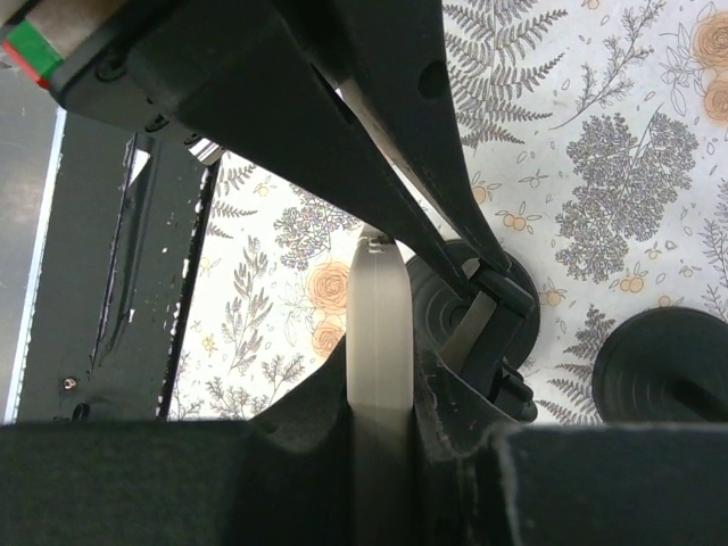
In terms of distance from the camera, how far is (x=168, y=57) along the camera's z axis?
0.07m

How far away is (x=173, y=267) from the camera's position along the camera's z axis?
15.47 inches

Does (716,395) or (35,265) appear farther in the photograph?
(35,265)

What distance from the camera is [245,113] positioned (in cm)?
7.9

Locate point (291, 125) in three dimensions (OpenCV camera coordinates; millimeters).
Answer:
(-13, -26, 88)

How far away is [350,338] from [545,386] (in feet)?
1.03

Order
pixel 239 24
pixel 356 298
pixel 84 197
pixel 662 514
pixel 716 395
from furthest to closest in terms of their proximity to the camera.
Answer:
pixel 84 197 → pixel 716 395 → pixel 356 298 → pixel 239 24 → pixel 662 514

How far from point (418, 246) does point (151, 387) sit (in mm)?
337

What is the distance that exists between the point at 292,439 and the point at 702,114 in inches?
15.25

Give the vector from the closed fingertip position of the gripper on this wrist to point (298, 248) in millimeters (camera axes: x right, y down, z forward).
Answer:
(-57, -39, 231)

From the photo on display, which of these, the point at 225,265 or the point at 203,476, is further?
the point at 225,265

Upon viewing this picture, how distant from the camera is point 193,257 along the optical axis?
39.5cm

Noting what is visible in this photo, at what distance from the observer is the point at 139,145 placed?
1.277ft

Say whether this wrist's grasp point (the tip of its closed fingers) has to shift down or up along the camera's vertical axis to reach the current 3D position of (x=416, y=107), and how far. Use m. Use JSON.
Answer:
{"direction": "up", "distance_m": 0.055}

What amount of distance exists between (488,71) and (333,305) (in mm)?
207

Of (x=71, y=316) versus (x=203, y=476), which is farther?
(x=71, y=316)

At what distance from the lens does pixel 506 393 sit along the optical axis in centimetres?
15.9

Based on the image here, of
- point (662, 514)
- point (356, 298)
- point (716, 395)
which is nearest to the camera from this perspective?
point (662, 514)

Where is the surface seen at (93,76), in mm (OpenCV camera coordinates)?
(-37, -27, 70)

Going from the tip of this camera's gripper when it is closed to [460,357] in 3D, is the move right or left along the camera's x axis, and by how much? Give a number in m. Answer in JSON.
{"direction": "right", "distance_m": 0.023}

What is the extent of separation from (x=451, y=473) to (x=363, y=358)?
4.1cm

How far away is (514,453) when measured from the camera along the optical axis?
3.3cm

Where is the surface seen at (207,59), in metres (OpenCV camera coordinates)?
(-0.021, -0.029, 0.068)

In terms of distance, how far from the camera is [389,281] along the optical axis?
0.09 meters

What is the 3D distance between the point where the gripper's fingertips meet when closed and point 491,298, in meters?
0.04

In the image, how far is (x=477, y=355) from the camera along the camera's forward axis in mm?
154

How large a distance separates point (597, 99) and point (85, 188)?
393mm
